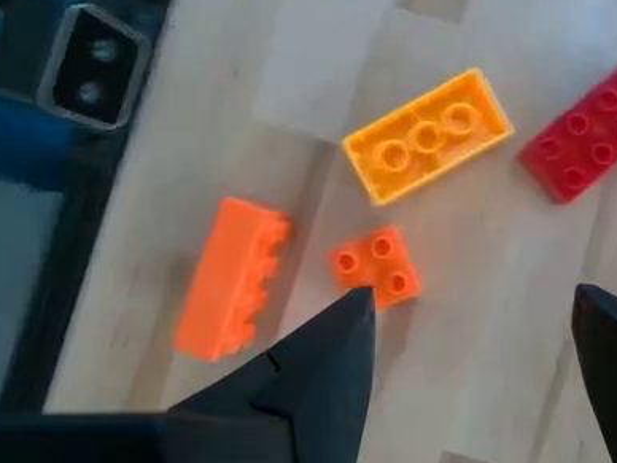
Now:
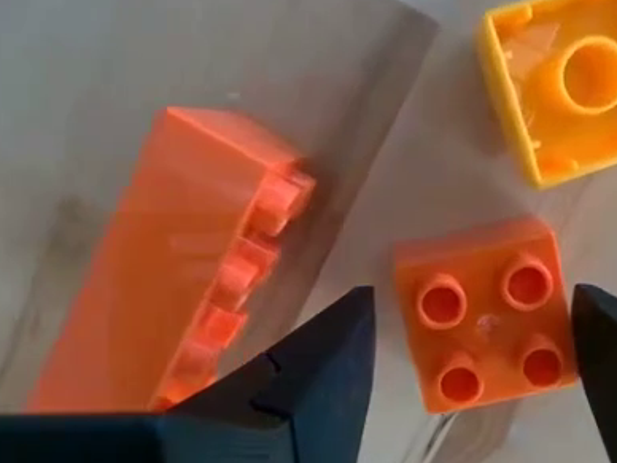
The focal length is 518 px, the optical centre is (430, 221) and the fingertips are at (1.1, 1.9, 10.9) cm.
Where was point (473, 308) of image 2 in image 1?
[361, 262]
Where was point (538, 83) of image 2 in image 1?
[370, 162]
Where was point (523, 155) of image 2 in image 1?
[367, 192]
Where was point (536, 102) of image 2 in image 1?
[371, 170]
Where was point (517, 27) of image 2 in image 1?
[362, 142]
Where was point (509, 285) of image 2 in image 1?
[374, 249]
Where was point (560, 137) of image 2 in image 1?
[388, 182]
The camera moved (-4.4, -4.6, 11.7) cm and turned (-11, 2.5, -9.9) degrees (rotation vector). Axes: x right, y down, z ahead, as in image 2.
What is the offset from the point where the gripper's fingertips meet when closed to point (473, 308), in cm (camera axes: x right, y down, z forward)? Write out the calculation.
In image 1: (361, 262)
Lens distortion: small
Without the rotation = (361, 262) rotated by (11, -2.5, 9.9) degrees = (340, 148)
Shift in y = 148 − 308 = -160 px
Pixels from centre = 148 − 221 = -73 px
Depth = (focal length × move down − pixels from centre × move ahead) ÷ shift = (518 × (-4.6) − (-73) × 11.7) ÷ (-160) = (-2382.8 − (-854.1)) ÷ (-160) = -1528.7 ÷ (-160) = 9.6 cm
Right of the camera = (x − centre x) × depth ÷ focal length = (473 − 430) × 9.6 ÷ 518 = 0.8 cm
Down from the camera = (y − centre y) × depth ÷ focal length = (308 − 221) × 9.6 ÷ 518 = 1.6 cm
Offset = (right, down, depth) − fingertips = (0.8, 1.6, 9.6) − (1.1, 1.9, 10.9) = (-0.3, -0.3, -1.3) cm
Between the fingers? yes
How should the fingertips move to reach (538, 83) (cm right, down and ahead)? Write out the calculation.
In image 1: (370, 162)
Lens distortion: small
Without the rotation = (370, 162) rotated by (11, -2.5, 9.9) degrees = (364, 45)
Shift in x = 364 − 538 = -174 px
Pixels from centre = 364 − 430 = -66 px
Depth = (focal length × move right − pixels from centre × move ahead) ÷ shift = (518 × (-4.4) − (-66) × 11.7) ÷ (-174) = (-2279.2 − (-772.2)) ÷ (-174) = -1507 ÷ (-174) = 8.7 cm
Right of the camera = (x − centre x) × depth ÷ focal length = (538 − 430) × 8.7 ÷ 518 = 1.8 cm
Down from the camera = (y − centre y) × depth ÷ focal length = (83 − 221) × 8.7 ÷ 518 = -2.3 cm
Offset = (right, down, depth) − fingertips = (1.8, -2.3, 8.7) − (1.1, 1.9, 10.9) = (0.7, -4.2, -2.2) cm
Between the fingers? no
